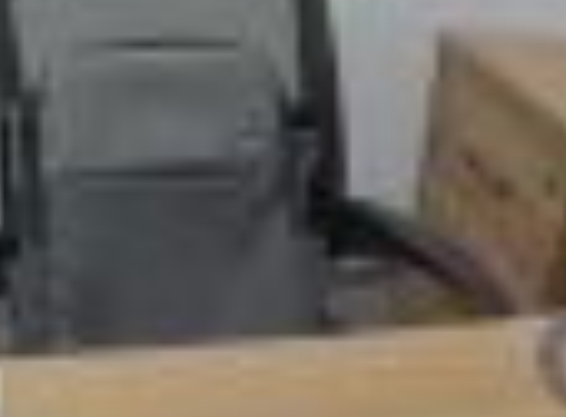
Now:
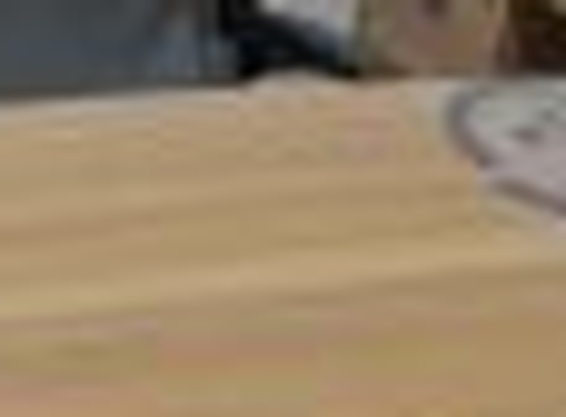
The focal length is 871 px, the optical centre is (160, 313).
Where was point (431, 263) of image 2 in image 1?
out of view
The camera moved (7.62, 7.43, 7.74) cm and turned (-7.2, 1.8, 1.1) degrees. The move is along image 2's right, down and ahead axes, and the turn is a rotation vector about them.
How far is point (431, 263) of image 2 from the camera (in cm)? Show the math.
In image 1: out of view, so can't triangulate
Depth ≈ 39.7 cm
